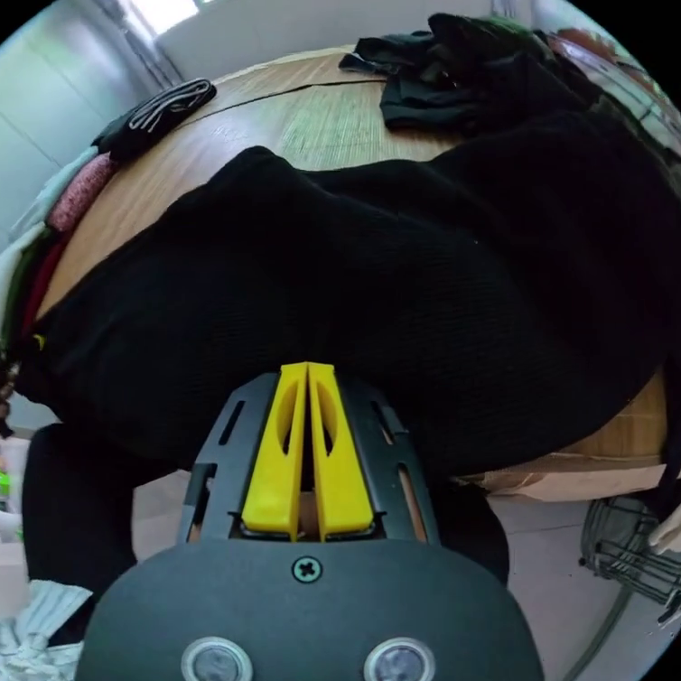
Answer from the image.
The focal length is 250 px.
Relative to the camera, is the surface at (367,181) nearer than the surface at (170,393)? Reply YES or NO. NO
I'd like the distance from the camera to the surface at (135,440). In mm, please. No need to be exact. Don't use digits. Two hundred ninety-seven millimetres
Where along the depth axis is the surface at (220,291), counting from the camera? In mm, please. No need to be exact. Don't use digits. Three hundred thirty-three millimetres
Which sits further from the lens, the surface at (357,336) or the surface at (301,233)? The surface at (301,233)
Work out how far the surface at (337,280) is from the camera's viewpoint. In mm, please. No need to be exact. Don't use digits. Three hundred six millimetres
